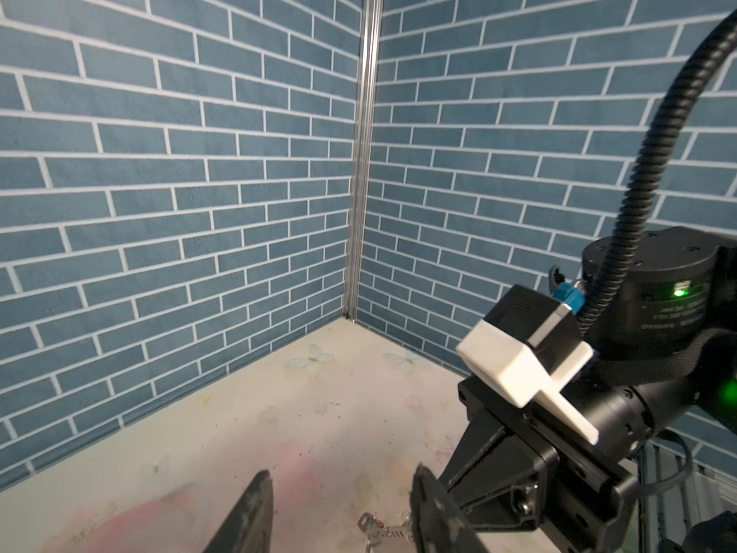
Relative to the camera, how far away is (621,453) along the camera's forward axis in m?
0.18

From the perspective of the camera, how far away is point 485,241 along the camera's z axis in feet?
2.36

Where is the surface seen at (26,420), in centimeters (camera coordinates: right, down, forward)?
(-51.3, 19.8, 40.2)

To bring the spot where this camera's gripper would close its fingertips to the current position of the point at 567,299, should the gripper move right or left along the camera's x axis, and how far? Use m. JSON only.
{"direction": "right", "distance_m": 0.107}

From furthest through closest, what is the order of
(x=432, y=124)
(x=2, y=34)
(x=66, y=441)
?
(x=432, y=124), (x=66, y=441), (x=2, y=34)

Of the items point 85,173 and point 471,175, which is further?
point 471,175

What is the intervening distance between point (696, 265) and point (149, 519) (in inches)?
23.46

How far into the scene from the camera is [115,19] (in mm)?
400

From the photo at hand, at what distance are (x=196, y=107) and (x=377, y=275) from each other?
1.896ft

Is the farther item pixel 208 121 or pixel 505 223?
pixel 505 223

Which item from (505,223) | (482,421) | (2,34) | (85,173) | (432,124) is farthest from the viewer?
(432,124)

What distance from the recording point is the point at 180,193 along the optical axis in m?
0.51

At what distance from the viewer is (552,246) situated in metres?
0.65

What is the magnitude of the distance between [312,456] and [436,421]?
25.4 cm

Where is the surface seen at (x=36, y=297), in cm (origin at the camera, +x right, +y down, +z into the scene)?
(-46.1, 2.5, 38.7)

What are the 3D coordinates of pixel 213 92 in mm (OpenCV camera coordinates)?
(-261, -284, 518)

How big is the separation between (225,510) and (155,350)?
0.30m

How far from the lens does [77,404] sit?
451 millimetres

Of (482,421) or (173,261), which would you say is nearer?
(482,421)

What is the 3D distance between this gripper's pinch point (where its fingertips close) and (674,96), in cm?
16.8

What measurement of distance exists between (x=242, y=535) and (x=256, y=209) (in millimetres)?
642

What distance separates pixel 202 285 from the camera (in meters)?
0.58

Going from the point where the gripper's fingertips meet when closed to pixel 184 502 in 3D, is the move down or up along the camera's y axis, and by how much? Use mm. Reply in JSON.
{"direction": "down", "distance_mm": 246}

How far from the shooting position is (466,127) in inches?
27.31

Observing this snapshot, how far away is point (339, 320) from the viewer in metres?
0.92

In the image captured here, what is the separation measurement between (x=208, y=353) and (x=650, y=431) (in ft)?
2.22

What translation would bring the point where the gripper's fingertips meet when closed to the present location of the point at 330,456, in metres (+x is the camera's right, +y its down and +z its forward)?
(-0.057, 0.229, 0.416)
